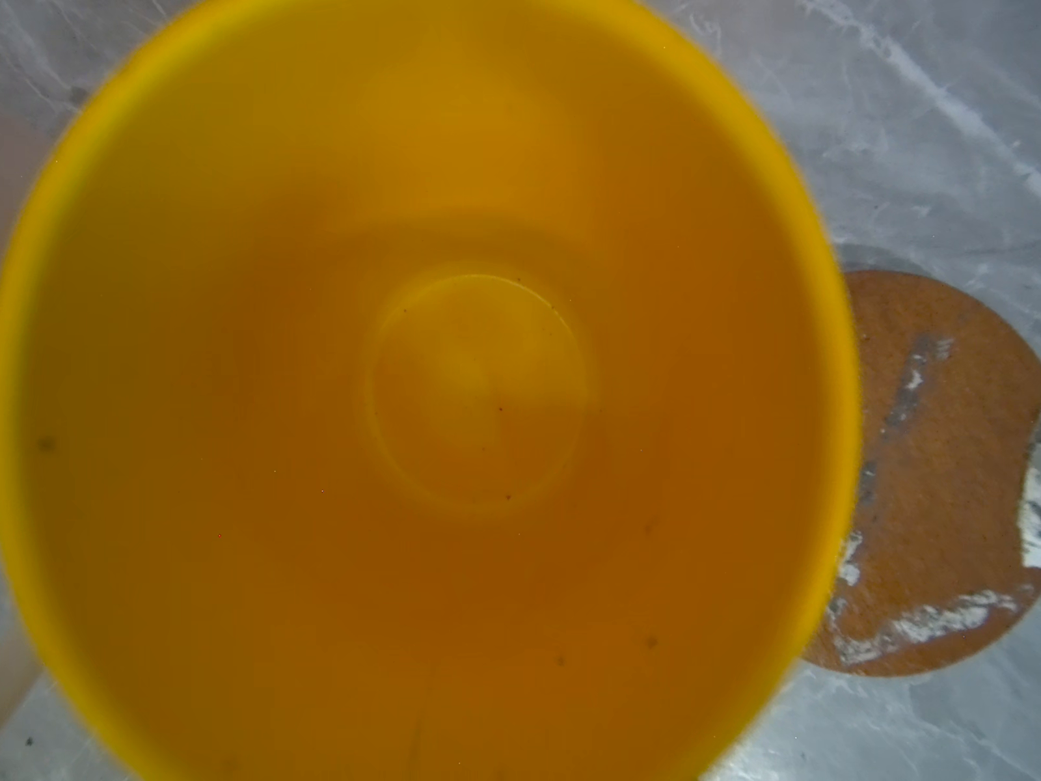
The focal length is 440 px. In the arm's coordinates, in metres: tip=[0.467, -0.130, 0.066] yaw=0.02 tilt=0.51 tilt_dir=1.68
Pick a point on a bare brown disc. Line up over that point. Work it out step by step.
Bare brown disc: at (952, 548)
Spot straight below the gripper: (491, 555)
Offset right in the picture ≈ 0.133 m
Offset up in the picture ≈ 0.007 m
Picture right, in the arm's axes = (cos(yaw), sin(yaw)) = (cos(0.02), sin(0.02)) = (1.000, 0.020)
Picture up, in the arm's axes = (-sin(yaw), cos(yaw)) = (-0.020, 1.000)
Move = offset right × picture right + offset up × picture up = 0.133 × (1.000, 0.020) + 0.007 × (-0.020, 1.000) = (0.133, 0.010) m
New position = tip + move = (0.467, -0.130) + (0.133, 0.010) = (0.600, -0.120) m
Distance to move = √(0.133² + 0.010²) = 0.133 m
Lined up before the move (within 0.02 m)? 0.133 ≥ 0.02, so no
